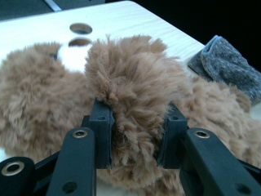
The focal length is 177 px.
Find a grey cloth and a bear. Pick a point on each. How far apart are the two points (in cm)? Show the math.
Grey cloth: at (233, 70), depth ≈ 31.7 cm
Bear: at (35, 94), depth ≈ 11.1 cm
Offset across the image ≈ 27.0 cm
Depth offset = 31.7 − 11.1 = 20.6 cm
Straight-line distance = √(offset across the image² + depth offset²) = √(27.0² + 20.6²) = 34.0 cm
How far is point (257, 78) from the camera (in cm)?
29.8
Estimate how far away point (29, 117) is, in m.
0.104
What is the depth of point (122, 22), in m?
0.444
